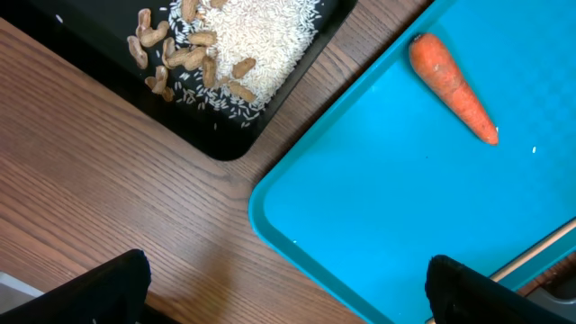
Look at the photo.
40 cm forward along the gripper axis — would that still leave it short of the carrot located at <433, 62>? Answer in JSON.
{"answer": false}
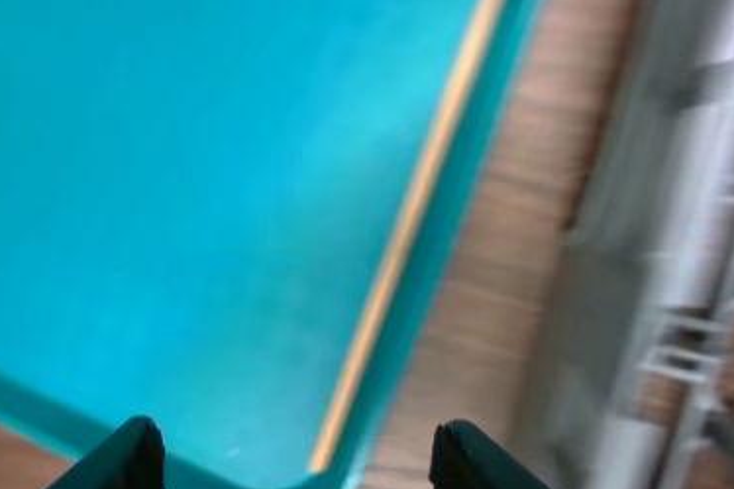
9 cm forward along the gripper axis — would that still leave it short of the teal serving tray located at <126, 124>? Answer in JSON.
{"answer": true}
